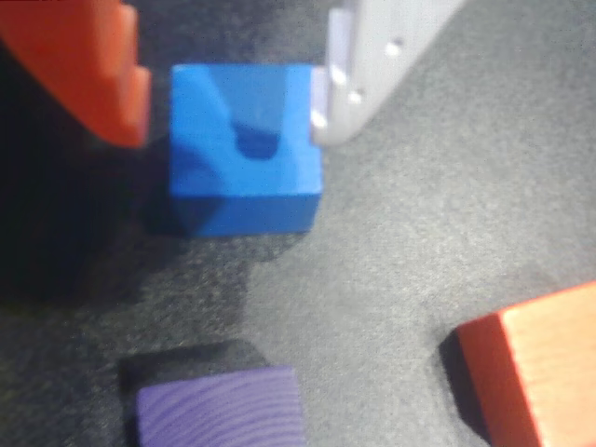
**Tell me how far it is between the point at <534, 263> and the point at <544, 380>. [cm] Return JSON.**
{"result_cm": 2.8}

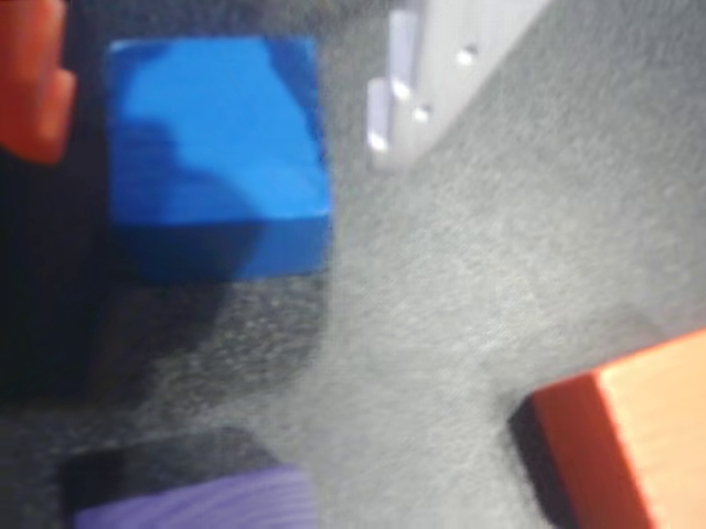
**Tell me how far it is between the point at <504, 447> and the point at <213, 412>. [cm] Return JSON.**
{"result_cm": 3.4}

